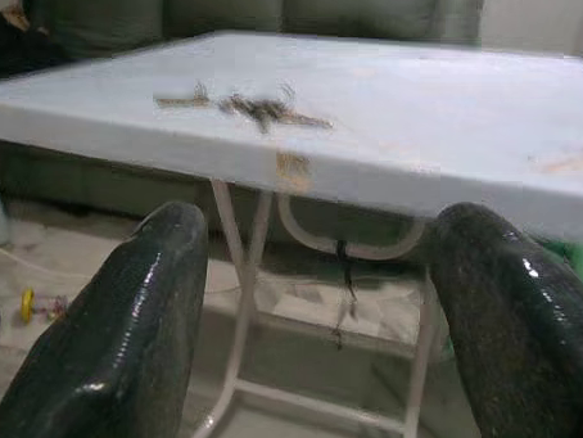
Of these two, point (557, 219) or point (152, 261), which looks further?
point (557, 219)

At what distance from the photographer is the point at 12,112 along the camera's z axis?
0.510 m

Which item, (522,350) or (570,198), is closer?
(522,350)

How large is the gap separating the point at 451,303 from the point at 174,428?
0.052 m

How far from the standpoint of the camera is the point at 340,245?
0.936 m

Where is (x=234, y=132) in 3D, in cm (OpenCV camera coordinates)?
(-5.1, -7.8, 46.7)

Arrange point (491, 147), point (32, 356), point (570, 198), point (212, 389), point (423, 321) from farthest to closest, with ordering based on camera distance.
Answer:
point (212, 389) → point (423, 321) → point (491, 147) → point (570, 198) → point (32, 356)

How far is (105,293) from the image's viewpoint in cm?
6.8

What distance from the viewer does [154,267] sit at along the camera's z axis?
0.238 feet

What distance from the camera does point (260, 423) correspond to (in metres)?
1.067

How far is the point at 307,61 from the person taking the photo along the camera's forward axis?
84.5cm

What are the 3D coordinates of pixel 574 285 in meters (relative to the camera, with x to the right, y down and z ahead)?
(0.037, 0.009, 0.070)

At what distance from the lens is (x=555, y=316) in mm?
65

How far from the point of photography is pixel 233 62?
31.71 inches

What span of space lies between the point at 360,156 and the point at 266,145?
0.079 metres

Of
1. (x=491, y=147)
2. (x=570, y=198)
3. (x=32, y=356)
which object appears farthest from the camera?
(x=491, y=147)

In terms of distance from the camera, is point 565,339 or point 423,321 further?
point 423,321

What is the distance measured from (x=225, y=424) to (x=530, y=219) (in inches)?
32.98

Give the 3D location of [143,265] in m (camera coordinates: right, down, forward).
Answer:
(-0.021, 0.006, 0.073)

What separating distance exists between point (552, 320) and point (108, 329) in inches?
2.11

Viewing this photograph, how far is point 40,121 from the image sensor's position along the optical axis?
1.645 feet

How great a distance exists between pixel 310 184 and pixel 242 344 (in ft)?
2.004

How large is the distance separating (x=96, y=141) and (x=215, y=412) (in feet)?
2.131
